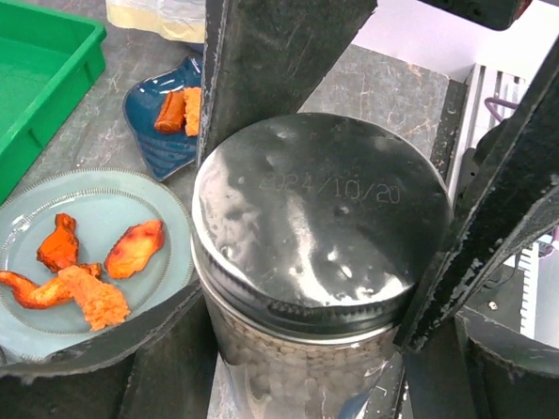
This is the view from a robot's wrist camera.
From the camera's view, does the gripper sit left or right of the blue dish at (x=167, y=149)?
Right.
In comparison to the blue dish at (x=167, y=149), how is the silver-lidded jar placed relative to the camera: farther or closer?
Closer.
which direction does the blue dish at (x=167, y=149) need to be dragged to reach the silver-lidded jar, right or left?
Right.
